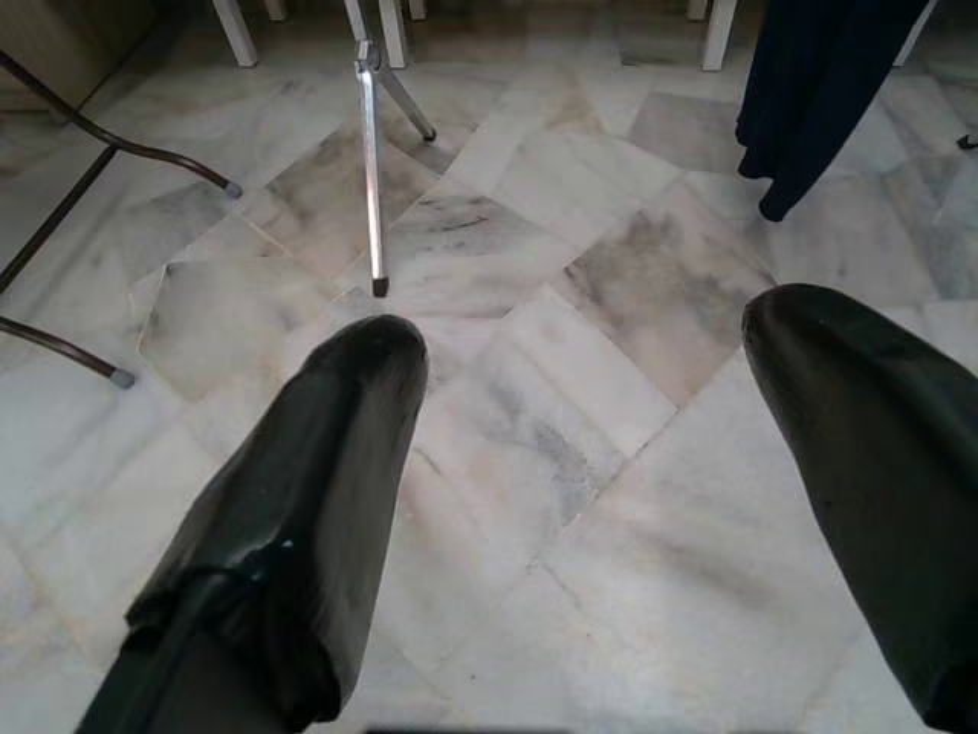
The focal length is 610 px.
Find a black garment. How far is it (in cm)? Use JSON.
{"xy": [827, 52], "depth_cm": 80.4}
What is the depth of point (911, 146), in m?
1.145
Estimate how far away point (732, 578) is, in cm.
72.0
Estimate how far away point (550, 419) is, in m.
0.862
